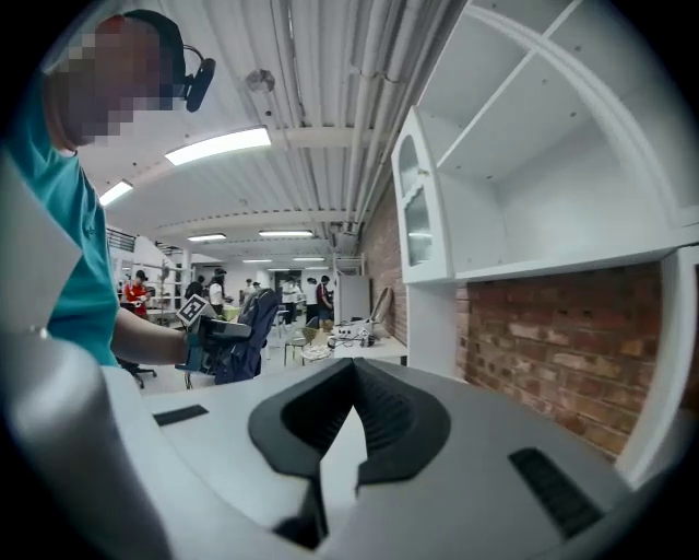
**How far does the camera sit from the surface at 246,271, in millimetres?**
Around 4156 mm

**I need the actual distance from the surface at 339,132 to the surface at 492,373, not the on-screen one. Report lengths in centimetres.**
Around 220.4 cm

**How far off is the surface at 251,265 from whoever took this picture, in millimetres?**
Around 4202 mm

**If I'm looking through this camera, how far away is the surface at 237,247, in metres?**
Around 4.073 m

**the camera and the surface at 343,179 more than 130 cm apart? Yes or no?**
Yes

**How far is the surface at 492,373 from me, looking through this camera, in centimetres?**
Around 49.3 cm

